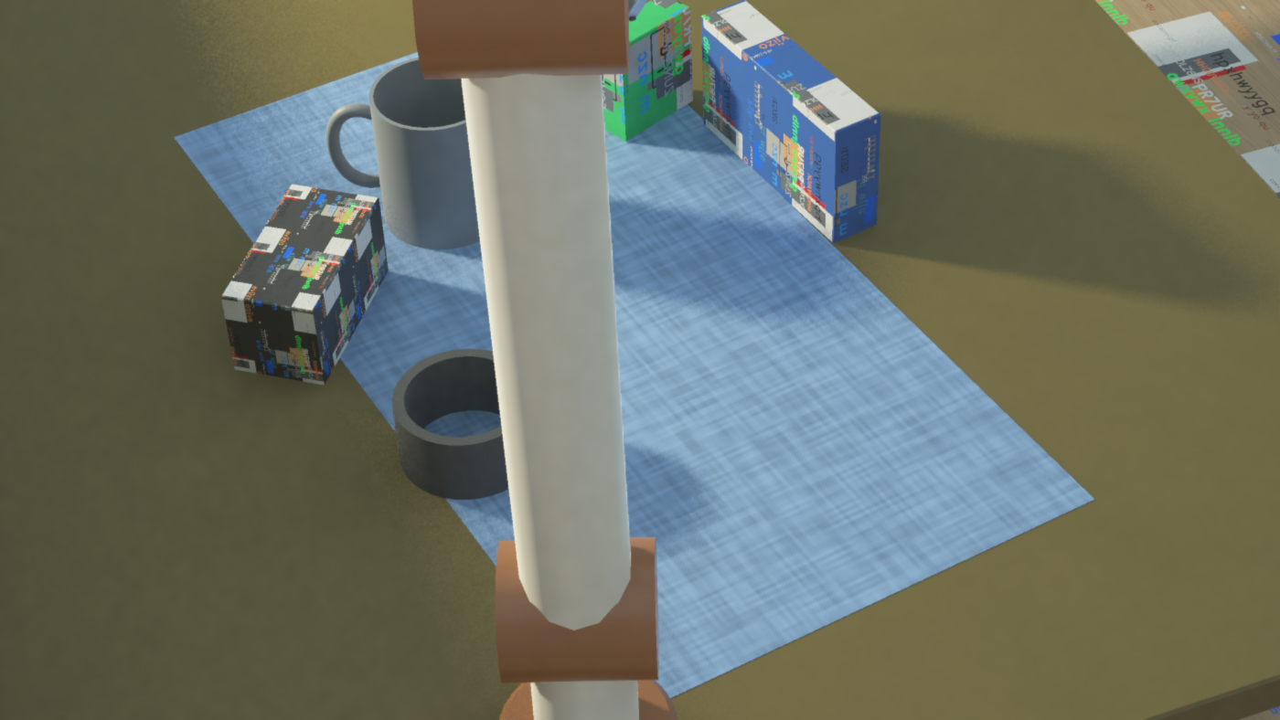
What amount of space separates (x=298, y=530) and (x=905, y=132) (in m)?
0.574

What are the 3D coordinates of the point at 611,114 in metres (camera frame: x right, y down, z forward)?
(-0.021, -0.182, 1.884)

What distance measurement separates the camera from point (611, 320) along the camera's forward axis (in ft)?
3.865

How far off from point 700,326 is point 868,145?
0.172m

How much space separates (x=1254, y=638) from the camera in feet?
4.935

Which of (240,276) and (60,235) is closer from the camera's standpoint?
(240,276)

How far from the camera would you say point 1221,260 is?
1.764 meters

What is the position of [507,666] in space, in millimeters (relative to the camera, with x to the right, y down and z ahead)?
(-70, 162, 1338)

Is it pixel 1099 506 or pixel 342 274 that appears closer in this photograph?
pixel 1099 506

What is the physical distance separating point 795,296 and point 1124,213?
0.824 ft

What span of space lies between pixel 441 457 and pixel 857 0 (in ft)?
2.055

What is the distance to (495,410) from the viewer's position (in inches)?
65.77

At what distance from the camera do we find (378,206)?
1743 mm

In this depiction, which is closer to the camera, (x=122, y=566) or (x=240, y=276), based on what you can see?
(x=122, y=566)

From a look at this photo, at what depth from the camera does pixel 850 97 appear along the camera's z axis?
175.5cm

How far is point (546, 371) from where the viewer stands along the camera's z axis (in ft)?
3.857

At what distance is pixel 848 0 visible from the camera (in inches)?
79.48
